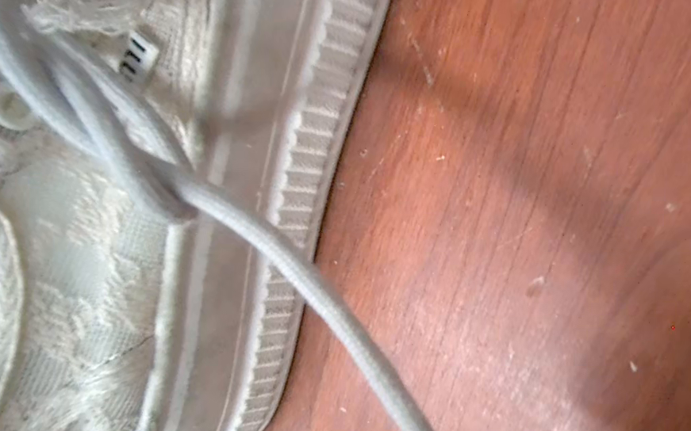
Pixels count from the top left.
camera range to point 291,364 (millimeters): 171
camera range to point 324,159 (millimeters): 145
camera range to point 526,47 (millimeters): 114
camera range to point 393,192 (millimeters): 141
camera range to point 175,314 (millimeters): 142
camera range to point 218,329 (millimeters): 150
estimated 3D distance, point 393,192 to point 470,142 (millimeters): 25
